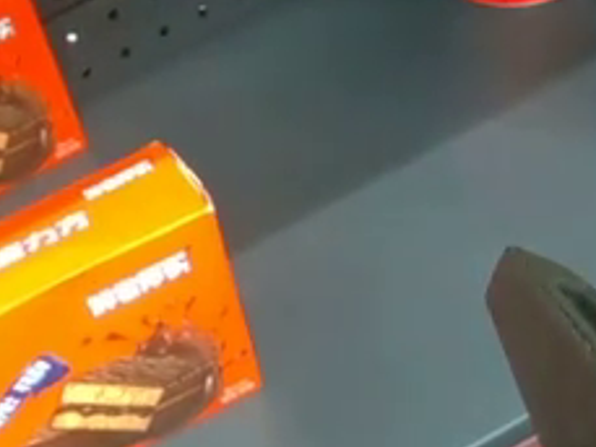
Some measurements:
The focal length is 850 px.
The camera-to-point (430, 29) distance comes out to 48 cm.
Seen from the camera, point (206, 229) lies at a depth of 26 cm.
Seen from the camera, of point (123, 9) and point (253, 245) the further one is point (123, 9).
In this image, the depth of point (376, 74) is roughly 46 cm.
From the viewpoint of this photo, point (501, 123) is 42 cm away.
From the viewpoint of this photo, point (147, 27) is 48 cm away.
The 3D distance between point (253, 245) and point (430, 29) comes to 16 cm.
